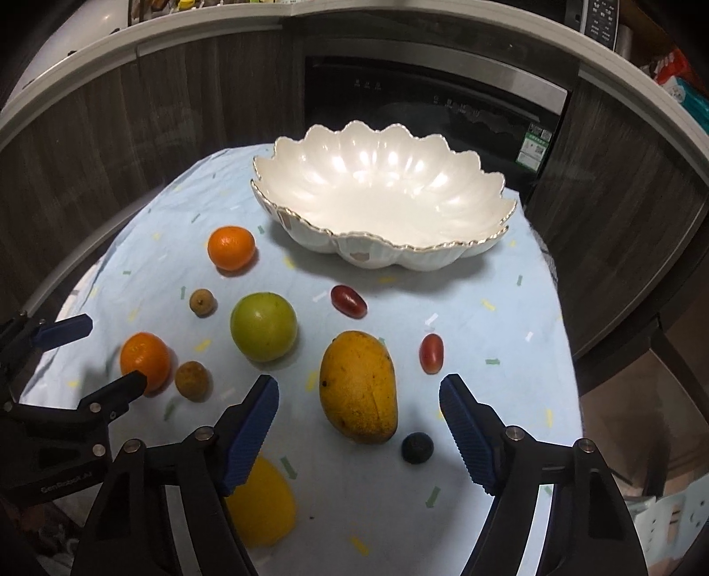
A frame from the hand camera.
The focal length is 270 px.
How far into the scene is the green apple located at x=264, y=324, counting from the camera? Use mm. 168 mm
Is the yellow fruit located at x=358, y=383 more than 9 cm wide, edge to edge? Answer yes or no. No
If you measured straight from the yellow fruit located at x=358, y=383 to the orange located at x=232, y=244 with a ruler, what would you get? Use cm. 16.3 cm
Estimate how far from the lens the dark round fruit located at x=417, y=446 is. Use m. 0.154 m
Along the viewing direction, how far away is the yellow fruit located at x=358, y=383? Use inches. 6.2 in
